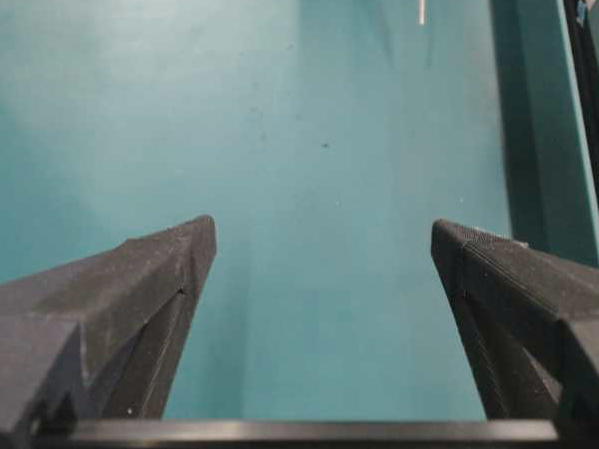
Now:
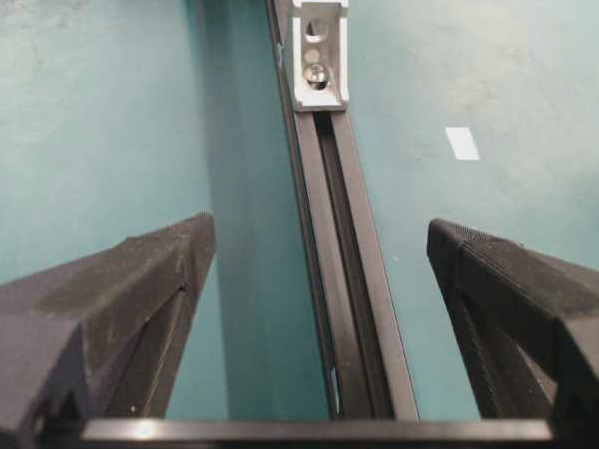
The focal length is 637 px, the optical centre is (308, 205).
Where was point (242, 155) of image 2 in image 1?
[528, 99]
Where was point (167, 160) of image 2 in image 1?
[463, 98]
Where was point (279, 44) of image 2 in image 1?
[581, 1]
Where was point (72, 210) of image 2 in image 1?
[388, 136]
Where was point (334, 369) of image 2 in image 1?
out of view
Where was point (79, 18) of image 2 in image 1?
out of view
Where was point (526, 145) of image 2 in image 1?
out of view
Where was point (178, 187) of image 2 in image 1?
[474, 124]
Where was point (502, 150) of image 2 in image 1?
out of view
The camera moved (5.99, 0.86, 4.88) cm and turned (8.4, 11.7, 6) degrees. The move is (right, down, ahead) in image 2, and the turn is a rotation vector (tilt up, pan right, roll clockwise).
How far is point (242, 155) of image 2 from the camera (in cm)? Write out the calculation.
Same point in image 1: (528, 99)
Lens distortion: small
Without the rotation = (528, 99) rotated by (-8.4, -11.7, -6) degrees = (381, 182)
Shift in x = 381 - 242 = 139 px
Pixels from centre = 381 - 308 = 73 px
Depth = (focal length · move right - pixels from centre · move ahead) / shift = (637 · 5.99 - 73 · 4.88) / 139 = (3815.63 - 356.24) / 139 = 3459.39 / 139 = 24.9 cm
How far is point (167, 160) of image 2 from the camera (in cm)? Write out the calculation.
Same point in image 1: (463, 98)
Lens distortion: small
Without the rotation = (463, 98) rotated by (-8.4, -11.7, -6) degrees = (322, 186)
Shift in x = 322 - 167 = 155 px
Pixels from centre = 322 - 308 = 14 px
Depth = (focal length · move right - pixels from centre · move ahead) / shift = (637 · 5.99 - 14 · 4.88) / 155 = (3815.63 - 68.32) / 155 = 3747.31 / 155 = 24.2 cm
